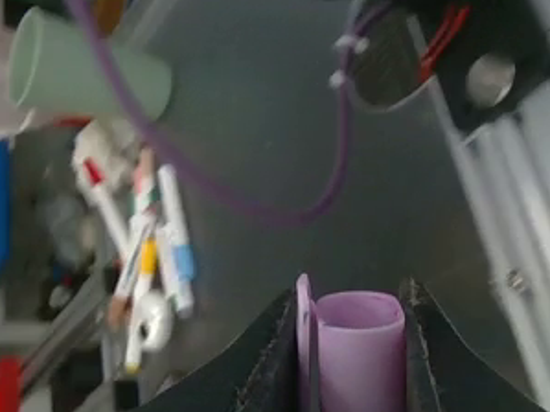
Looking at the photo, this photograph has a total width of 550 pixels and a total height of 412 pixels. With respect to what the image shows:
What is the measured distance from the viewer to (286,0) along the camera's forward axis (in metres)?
0.575

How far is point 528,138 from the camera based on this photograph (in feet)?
1.153

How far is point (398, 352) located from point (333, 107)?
1.301 ft

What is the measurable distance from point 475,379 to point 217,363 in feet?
0.116

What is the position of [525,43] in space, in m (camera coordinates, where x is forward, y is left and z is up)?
(0.354, -0.126, 0.083)

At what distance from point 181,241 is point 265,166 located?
132mm

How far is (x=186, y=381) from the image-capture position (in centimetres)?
9.6

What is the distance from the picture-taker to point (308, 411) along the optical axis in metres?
0.116

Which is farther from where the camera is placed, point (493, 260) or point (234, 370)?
point (493, 260)

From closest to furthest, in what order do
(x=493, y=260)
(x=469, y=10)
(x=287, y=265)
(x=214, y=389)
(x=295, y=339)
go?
(x=214, y=389), (x=295, y=339), (x=493, y=260), (x=469, y=10), (x=287, y=265)

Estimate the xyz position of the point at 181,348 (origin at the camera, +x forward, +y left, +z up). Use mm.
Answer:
(644, 79, -123)

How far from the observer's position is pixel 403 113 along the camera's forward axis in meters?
0.436

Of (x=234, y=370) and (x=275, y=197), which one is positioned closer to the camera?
(x=234, y=370)

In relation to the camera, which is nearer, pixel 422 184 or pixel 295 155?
pixel 422 184

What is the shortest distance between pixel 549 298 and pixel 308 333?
9.58 inches

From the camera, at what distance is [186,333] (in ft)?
2.092

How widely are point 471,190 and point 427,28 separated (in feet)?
0.348

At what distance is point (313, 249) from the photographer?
0.498m

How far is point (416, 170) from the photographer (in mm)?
420

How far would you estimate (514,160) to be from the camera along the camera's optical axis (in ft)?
1.171

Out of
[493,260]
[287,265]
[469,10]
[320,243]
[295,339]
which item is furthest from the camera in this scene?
[287,265]

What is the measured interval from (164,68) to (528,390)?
51.7 cm

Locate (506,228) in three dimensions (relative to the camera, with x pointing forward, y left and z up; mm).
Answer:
(357, -117, -12)
